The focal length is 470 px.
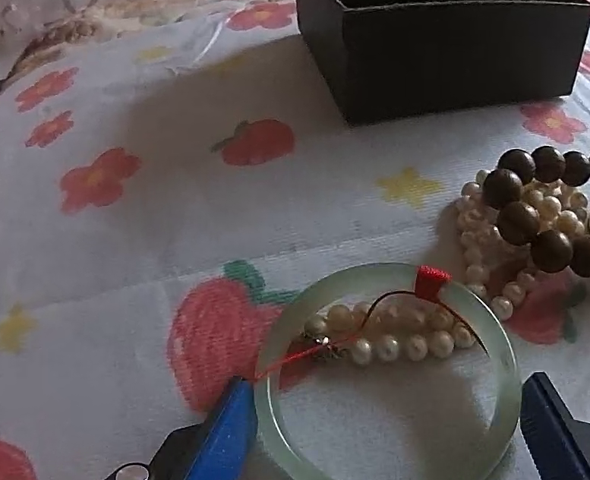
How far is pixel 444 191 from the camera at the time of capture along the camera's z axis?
0.173 meters

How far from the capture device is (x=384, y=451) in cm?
11.2

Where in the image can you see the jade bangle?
[392,392]

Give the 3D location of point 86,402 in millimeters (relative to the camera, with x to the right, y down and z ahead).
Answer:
(-69, 49, 133)

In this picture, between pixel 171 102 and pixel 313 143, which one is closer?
pixel 313 143

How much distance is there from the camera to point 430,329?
0.422 feet

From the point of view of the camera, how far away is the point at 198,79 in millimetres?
259

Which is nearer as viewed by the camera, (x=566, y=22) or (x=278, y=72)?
(x=566, y=22)

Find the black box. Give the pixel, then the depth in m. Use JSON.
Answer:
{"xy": [452, 65], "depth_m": 0.187}

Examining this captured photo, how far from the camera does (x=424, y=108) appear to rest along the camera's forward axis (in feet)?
0.665

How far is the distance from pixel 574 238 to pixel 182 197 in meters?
0.149

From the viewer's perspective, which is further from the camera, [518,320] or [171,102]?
[171,102]

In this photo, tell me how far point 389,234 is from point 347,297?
0.105 feet

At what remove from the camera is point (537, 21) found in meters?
0.173

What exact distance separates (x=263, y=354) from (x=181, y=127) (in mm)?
137

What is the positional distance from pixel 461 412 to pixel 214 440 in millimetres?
67

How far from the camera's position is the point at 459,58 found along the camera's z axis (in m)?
0.185

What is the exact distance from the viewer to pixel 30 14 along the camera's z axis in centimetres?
164.5

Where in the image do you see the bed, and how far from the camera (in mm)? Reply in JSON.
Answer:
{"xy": [103, 232], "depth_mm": 183}

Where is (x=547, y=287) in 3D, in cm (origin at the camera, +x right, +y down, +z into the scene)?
(8.3, 1.5, 13.8)
